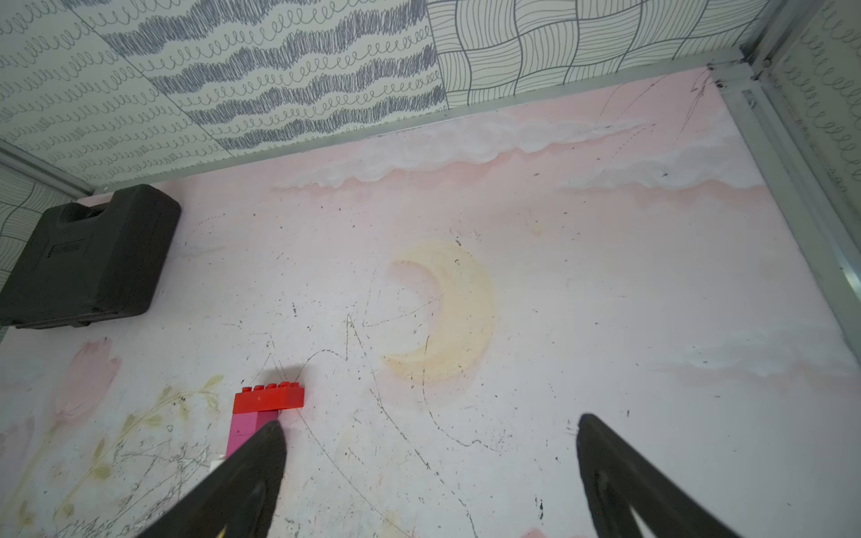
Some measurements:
Identify whether the painted moon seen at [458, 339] is left or right of the gripper in the image.
right

How far ahead of the fingertips, along the approach axis, is the painted moon? (Unit: centimeters)
18.9cm

